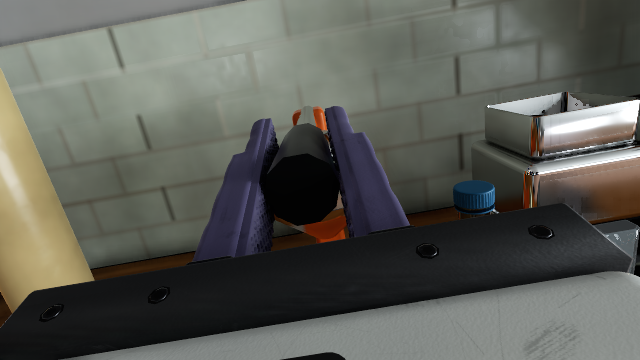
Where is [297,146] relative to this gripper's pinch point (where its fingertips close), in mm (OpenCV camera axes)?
(1, 15, -58)

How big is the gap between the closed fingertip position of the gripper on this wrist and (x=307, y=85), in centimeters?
45.3

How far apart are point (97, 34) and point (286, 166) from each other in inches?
25.47

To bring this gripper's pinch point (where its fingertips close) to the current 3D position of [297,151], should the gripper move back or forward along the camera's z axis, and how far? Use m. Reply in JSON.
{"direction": "back", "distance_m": 0.069}

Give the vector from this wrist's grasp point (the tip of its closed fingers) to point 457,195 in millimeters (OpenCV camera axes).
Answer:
(129, 42, 89)

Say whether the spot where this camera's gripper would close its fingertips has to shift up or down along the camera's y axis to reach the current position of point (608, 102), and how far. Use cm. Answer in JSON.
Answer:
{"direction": "up", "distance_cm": 6.4}

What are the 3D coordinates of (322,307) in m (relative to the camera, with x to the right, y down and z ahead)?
(0.000, 0.024, 0.064)

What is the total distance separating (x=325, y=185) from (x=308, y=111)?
0.253 metres

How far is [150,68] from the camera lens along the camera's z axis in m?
0.616

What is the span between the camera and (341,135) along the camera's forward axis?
159 mm

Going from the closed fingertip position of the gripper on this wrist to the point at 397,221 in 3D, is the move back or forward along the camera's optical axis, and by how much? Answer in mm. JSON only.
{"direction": "back", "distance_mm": 107}

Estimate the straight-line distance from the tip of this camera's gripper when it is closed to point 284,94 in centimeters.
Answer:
45.5

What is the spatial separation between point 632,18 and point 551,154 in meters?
0.464

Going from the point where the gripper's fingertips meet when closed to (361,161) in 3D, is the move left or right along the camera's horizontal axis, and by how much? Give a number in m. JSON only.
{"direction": "right", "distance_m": 0.027}

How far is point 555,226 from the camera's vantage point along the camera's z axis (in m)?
0.073

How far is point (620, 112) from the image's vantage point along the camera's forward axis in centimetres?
37.3

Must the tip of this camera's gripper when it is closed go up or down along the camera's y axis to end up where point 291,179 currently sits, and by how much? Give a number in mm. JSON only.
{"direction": "down", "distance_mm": 29}

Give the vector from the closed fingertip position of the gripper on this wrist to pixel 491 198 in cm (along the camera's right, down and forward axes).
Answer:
(15.4, 4.5, 7.9)

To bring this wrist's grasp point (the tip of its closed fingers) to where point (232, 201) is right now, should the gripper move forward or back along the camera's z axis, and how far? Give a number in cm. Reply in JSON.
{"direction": "back", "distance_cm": 8.2}

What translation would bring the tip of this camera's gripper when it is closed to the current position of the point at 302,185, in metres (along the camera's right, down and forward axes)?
(0.004, 0.031, -0.073)
